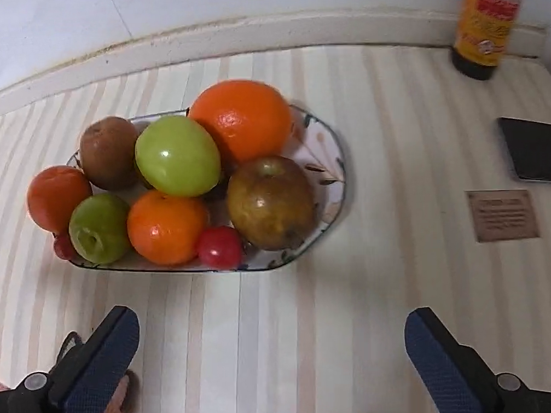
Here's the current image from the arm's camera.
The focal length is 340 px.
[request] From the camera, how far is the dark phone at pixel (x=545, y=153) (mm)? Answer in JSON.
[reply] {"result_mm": 261}
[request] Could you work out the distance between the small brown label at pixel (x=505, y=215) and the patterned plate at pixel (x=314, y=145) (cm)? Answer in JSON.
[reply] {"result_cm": 18.6}
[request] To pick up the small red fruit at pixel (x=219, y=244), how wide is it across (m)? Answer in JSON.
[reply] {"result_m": 0.032}
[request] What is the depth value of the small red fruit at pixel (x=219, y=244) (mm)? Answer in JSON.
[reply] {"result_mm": 225}
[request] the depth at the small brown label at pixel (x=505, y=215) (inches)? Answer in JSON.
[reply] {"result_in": 9.8}
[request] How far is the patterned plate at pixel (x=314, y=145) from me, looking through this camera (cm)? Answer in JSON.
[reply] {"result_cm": 28.3}
